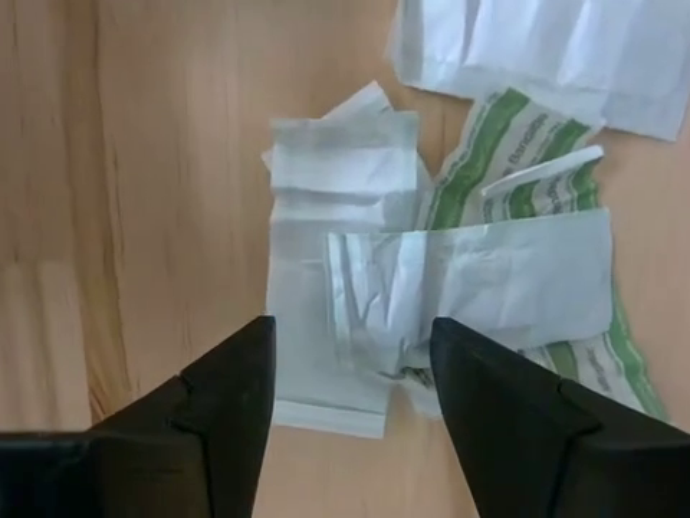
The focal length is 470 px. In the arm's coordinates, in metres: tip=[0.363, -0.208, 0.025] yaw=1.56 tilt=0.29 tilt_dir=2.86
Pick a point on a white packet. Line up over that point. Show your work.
White packet: pixel (345, 324)
Going straight down, the gripper lands at: (354, 340)
Offset right in the picture ≈ -0.002 m
Offset up in the picture ≈ 0.004 m
Picture right, in the arm's axes = (cos(yaw), sin(yaw)) = (cos(1.56), sin(1.56)) = (0.011, 1.000)
Picture up, in the arm's axes = (-sin(yaw), cos(yaw)) = (-1.000, 0.011)
Move = offset right × picture right + offset up × picture up = -0.002 × (0.011, 1.000) + 0.004 × (-1.000, 0.011) = (-0.004, -0.002) m
New position = tip + move = (0.363, -0.208) + (-0.004, -0.002) = (0.359, -0.210) m
Length of the move = √((-0.004)² + (-0.002)²) = 0.004 m
Lined up already (within 0.02 m)? 0.004 < 0.02, so yes
